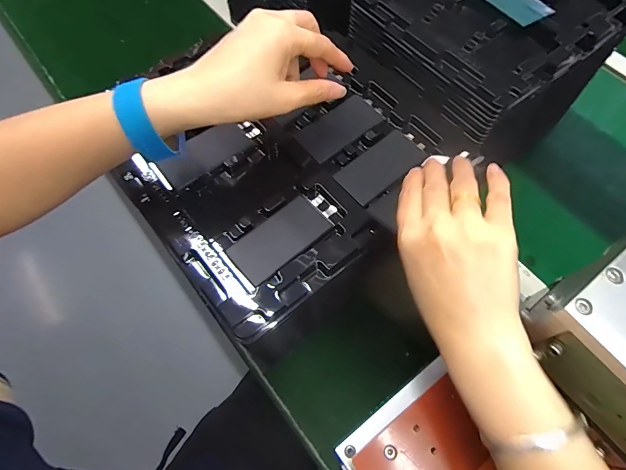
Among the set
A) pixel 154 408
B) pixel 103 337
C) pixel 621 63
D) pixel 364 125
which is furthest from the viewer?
pixel 154 408

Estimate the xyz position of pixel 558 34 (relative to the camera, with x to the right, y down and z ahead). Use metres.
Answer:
(0.258, -0.211, 0.390)

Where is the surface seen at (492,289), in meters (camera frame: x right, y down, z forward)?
(0.105, 0.032, 0.219)

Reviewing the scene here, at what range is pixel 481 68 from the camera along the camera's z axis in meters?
0.364

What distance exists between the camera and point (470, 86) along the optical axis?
36.0 cm

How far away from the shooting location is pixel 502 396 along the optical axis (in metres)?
0.213

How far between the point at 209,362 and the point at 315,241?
2.280ft

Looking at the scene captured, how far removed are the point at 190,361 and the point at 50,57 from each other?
2.107ft

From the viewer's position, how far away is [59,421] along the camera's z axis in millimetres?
727

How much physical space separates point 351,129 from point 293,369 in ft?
0.875

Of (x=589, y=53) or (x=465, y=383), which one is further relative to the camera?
(x=589, y=53)

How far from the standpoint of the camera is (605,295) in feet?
0.683

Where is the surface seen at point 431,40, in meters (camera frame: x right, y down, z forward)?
(0.122, -0.198, 0.383)

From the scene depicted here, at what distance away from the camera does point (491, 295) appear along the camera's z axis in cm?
21.9

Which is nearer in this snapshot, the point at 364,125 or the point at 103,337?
the point at 364,125

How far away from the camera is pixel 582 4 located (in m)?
0.413

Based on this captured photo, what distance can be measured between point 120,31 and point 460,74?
591mm

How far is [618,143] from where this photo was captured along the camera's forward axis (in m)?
0.553

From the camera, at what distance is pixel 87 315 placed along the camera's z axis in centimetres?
70.1

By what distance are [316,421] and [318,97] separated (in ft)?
1.069

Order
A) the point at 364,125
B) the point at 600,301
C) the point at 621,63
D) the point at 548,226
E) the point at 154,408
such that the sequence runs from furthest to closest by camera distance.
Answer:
the point at 154,408 > the point at 621,63 > the point at 548,226 > the point at 364,125 > the point at 600,301

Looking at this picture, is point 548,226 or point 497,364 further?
point 548,226

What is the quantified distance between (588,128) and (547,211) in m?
0.173
